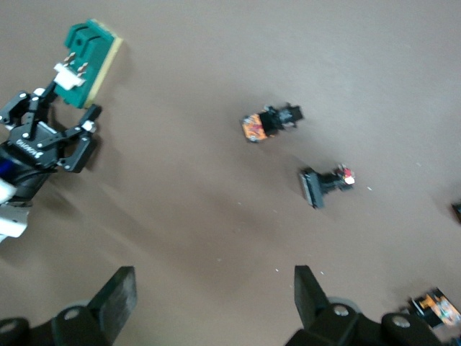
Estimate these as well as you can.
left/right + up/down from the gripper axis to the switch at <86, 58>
Move the gripper 18.3cm to the left and 19.1cm up.
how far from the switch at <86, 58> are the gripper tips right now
Close to 35.2cm.
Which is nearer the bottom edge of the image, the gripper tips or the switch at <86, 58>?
The gripper tips are closer to the bottom edge than the switch at <86, 58>.
